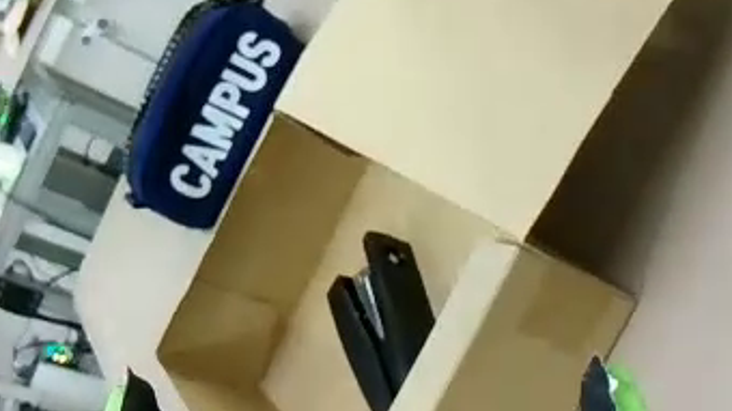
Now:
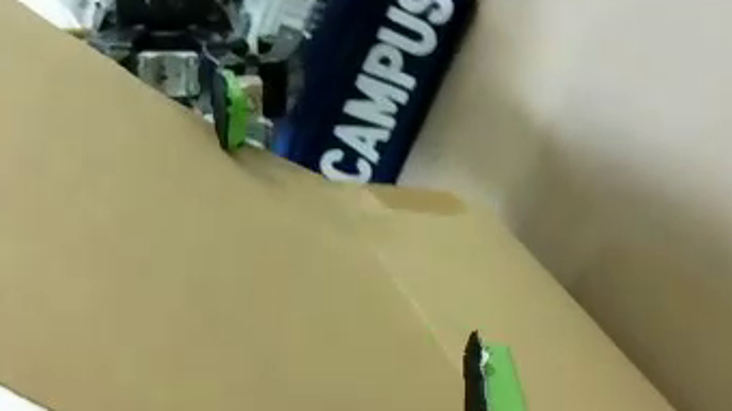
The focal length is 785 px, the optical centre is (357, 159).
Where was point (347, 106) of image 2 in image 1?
[194, 130]
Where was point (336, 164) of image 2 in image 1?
[183, 177]
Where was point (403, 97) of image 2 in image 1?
[238, 125]
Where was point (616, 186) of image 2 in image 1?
hidden
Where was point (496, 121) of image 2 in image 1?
hidden
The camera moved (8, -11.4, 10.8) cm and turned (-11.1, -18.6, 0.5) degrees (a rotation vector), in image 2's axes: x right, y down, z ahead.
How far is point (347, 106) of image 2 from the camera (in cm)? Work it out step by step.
Same point in image 1: (194, 130)
Lens distortion: small
Without the rotation = (194, 130) rotated by (11.1, 18.6, -0.5) degrees = (451, -25)
Parallax in y = -25 - 106 = -131 px
Pixels from centre = -25 - 159 = -184 px
Depth = (focal length * move down - pixels from centre * move ahead) / parallax = (785 * (-11.4) - (-184) * 10.8) / (-131) = (-8949 - (-1987.2)) / (-131) = -6961.8 / (-131) = 53.1 cm
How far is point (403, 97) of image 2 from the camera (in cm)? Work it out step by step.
Same point in image 1: (238, 125)
Lens distortion: small
Without the rotation = (238, 125) rotated by (11.1, 18.6, -0.5) degrees = (495, -32)
Parallax in y = -32 - 97 = -129 px
Pixels from centre = -32 - 159 = -191 px
Depth = (focal length * move down - pixels from centre * move ahead) / parallax = (785 * (-11.4) - (-191) * 10.8) / (-129) = (-8949 - (-2062.8)) / (-129) = -6886.2 / (-129) = 53.4 cm
